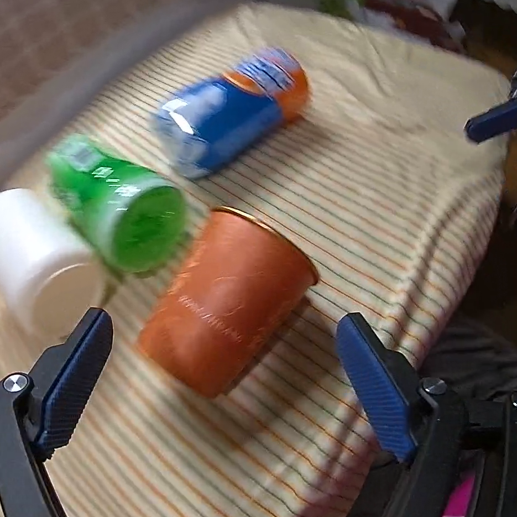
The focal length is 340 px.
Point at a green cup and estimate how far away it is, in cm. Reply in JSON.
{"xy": [120, 202], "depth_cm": 19.4}
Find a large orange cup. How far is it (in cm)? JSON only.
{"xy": [228, 302], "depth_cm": 15.1}
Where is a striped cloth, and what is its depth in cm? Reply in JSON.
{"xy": [385, 186], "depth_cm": 23.9}
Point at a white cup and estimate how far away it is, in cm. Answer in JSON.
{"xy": [31, 252], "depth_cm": 18.2}
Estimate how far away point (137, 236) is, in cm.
20.9
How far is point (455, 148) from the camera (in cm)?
24.3
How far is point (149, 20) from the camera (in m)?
0.40
